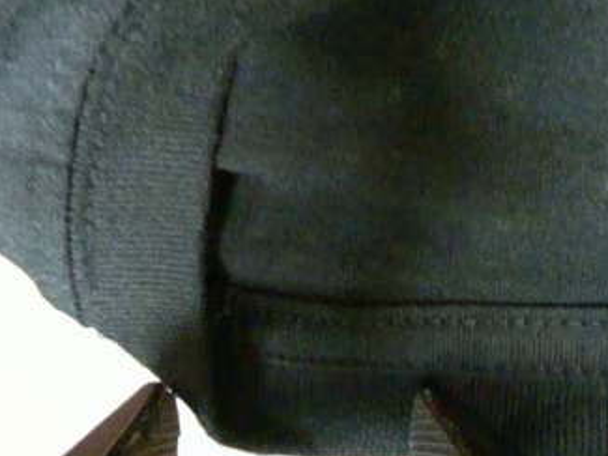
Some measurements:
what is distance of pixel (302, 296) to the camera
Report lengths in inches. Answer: Roughly 3.5in.
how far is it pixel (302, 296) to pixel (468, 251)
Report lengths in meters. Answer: roughly 0.024m
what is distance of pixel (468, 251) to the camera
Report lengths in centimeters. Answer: Looks like 8.3cm.
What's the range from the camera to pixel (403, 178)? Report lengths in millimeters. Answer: Around 81mm.
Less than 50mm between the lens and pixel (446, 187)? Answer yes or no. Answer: no
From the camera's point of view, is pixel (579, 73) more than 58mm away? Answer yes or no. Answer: yes
